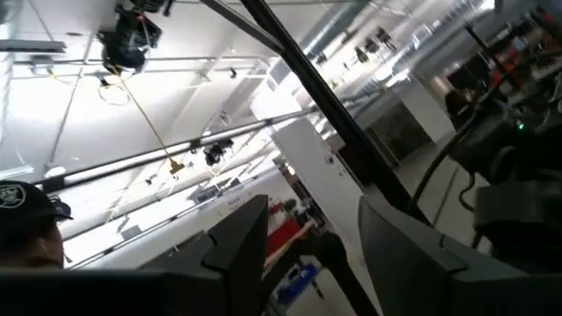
Input: How far does the surface at (43, 32) lie from the point of view of this shot? I need it in m. Return JSON.
Output: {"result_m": 1.99}
Input: Calculate the distance from the ceiling seen at (200, 105) to the surface at (109, 71). I need it in m. Return JSON.
Output: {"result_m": 1.53}
Input: Between the surface at (11, 99) and the ceiling seen at (200, 105), which is nearer the lens? Return JSON.
Output: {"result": "surface at (11, 99)"}
Input: Depth-wise, which is further back, the surface at (61, 158) or the surface at (217, 170)? Return JSON.
Output: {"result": "surface at (217, 170)"}
Input: Check whether the distance from the camera to the surface at (109, 71) is below 6 m. Return JSON.
Output: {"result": true}
Input: what is distance of the surface at (12, 3) to the camera
I need it in m. Return JSON.
Output: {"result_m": 1.47}
Input: Is the gap between the camera and the surface at (364, 69) smaller than 10 m? Return JSON.
Output: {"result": true}
